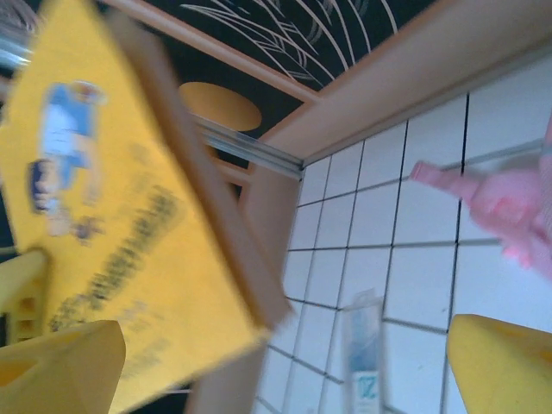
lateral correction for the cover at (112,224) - left
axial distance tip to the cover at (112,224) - 3.4 in
